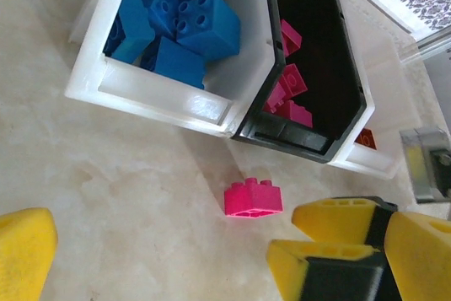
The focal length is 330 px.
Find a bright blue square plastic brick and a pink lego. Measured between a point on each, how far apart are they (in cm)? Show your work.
Bright blue square plastic brick: pixel (137, 31), depth: about 20.6 cm
Pink lego: pixel (250, 200), depth: about 23.6 cm
Gap across the image: about 13.5 cm
Depth gap = 23.6 - 20.6 = 3.0 cm
Distance = sqrt(gap across the image^2 + depth gap^2) = sqrt(13.5^2 + 3.0^2) = 13.8 cm
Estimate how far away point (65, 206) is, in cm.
18.7
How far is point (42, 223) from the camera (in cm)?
8.8
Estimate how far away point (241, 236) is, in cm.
25.5
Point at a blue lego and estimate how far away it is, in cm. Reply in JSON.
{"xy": [209, 25], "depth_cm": 22.9}
